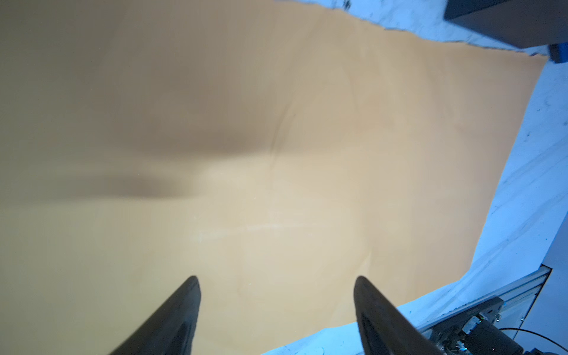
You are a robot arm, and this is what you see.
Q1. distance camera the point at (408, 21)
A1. 15.3 centimeters

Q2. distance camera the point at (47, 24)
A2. 9.0 centimeters

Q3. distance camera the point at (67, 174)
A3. 10.9 centimeters

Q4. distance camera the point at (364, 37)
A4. 14.4 centimeters

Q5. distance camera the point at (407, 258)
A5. 24.8 centimeters

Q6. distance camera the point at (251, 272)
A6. 17.0 centimeters

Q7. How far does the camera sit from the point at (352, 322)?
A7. 24.7 centimeters

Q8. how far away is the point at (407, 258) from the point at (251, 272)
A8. 20.0 centimeters

